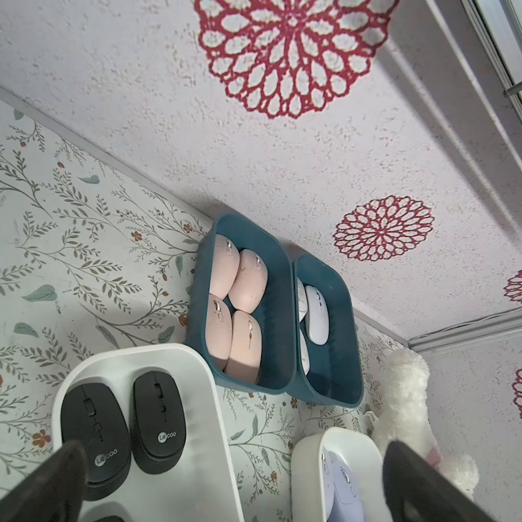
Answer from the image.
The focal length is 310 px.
Which vertical line of a 3x3 composition grid lies farther from the black mouse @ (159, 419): left or right? right
If the image were cropped to keep only x >= width / 2, would the part of the white tray @ (181, 509) be cut out? yes
